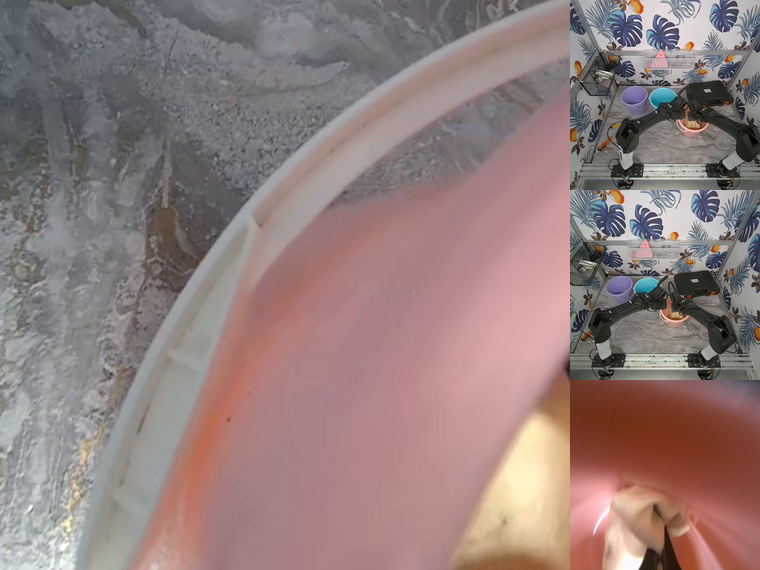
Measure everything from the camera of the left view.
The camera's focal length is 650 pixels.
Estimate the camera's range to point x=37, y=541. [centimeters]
21.3 cm from the camera.
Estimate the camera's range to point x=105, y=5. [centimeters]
21.4 cm from the camera.
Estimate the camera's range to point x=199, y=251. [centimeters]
22.9 cm from the camera.
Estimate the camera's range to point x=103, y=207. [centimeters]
21.7 cm from the camera.
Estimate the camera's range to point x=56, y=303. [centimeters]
21.3 cm from the camera.
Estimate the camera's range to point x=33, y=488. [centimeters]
21.3 cm from the camera.
